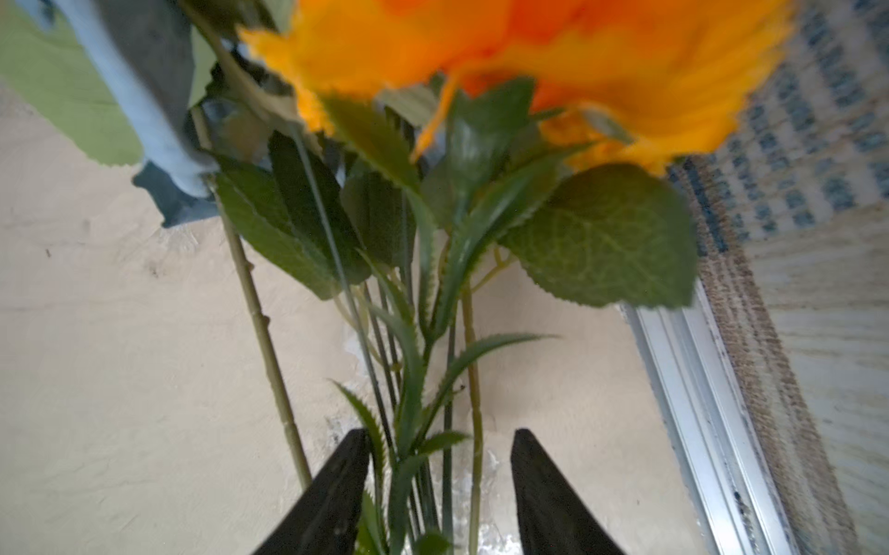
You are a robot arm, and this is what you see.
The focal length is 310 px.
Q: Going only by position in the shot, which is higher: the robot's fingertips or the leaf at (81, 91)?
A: the leaf at (81, 91)
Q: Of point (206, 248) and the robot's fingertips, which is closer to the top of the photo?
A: point (206, 248)
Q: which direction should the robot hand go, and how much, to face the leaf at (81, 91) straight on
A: 11 centimeters to the left, 9 centimeters up
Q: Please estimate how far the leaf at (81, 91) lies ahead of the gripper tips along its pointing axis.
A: 6 centimeters
